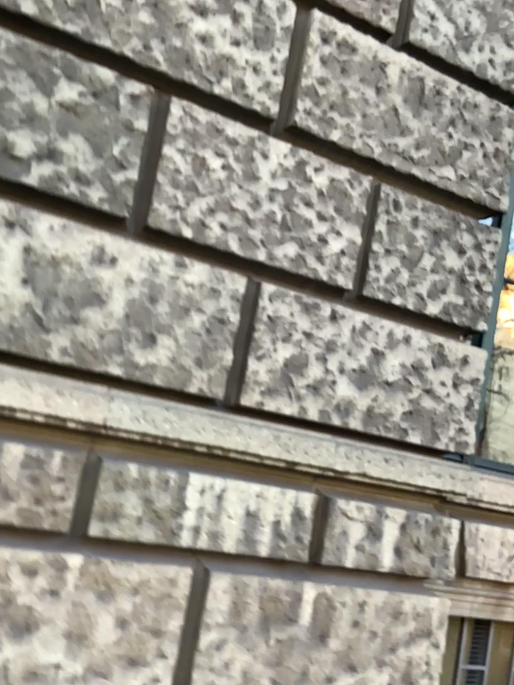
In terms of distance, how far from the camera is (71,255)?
251 centimetres

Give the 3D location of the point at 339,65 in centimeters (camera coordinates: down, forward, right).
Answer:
(-104, 305, 31)

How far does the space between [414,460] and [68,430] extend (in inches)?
54.5

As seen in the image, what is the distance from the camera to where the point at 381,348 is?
10.0ft

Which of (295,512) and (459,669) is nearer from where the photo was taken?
(295,512)

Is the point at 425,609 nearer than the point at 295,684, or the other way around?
the point at 295,684

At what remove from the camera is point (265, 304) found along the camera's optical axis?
2.84m

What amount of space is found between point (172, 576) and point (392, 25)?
88.5 inches

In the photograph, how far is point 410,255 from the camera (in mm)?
3149

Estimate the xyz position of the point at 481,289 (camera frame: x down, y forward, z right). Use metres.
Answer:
(-0.22, 3.31, 0.93)

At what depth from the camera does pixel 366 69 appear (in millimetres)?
3107

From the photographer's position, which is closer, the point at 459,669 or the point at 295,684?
the point at 295,684

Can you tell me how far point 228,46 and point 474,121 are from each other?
1.12 metres

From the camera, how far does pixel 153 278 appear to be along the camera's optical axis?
8.67ft

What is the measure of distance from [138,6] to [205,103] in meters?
0.37

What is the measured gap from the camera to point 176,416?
105 inches

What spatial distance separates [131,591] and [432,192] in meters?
1.92

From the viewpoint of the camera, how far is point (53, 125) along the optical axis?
253 cm

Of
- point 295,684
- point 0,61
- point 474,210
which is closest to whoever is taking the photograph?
point 0,61

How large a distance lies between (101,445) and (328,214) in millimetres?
1195

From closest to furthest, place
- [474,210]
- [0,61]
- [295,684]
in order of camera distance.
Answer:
[0,61] → [295,684] → [474,210]

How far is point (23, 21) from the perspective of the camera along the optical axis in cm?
251

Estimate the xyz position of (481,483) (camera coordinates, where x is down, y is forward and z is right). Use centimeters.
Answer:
(60, 339, 96)
